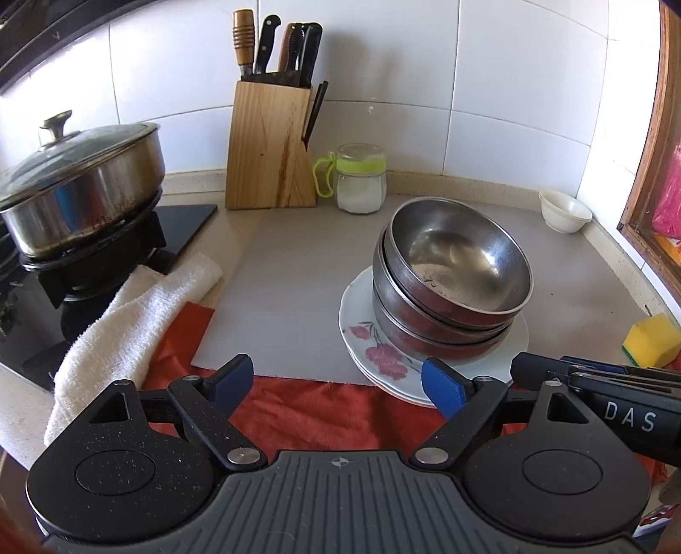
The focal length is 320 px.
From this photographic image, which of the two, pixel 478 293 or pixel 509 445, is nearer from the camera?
pixel 509 445

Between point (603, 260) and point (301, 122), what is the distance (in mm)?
566

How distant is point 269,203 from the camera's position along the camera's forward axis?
19.87 inches

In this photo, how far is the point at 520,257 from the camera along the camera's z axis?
0.709 feet

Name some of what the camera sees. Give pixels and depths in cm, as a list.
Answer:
- white towel (128, 316): 28.8 cm
- lidded pot (81, 187): 24.3 cm
- knife block (272, 145): 44.0 cm
- lidded jar (360, 180): 45.1 cm

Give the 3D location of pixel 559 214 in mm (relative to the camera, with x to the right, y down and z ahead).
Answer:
(389, -131, 452)

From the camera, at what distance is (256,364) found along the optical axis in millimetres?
275

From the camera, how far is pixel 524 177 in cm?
52.2

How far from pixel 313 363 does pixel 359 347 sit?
0.166ft

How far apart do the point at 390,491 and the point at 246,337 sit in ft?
0.882

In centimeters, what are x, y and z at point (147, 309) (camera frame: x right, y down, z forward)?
(-20.8, 2.3, 30.1)

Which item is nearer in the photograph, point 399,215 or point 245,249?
point 399,215

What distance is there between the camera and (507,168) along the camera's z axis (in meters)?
0.518

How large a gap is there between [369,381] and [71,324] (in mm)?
369

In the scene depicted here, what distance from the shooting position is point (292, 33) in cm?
34.8

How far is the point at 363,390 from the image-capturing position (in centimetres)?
25.4

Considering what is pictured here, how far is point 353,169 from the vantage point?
44.2cm

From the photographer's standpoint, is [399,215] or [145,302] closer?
[399,215]
